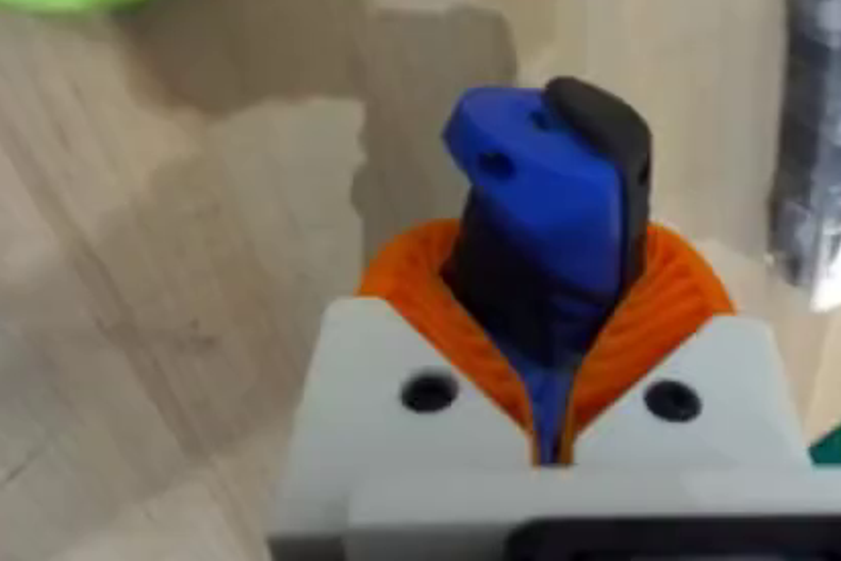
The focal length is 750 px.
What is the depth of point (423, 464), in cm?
12.5
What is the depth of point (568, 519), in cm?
10.6
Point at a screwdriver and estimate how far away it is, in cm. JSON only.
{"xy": [548, 225], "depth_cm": 15.9}
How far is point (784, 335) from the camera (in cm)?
42.7
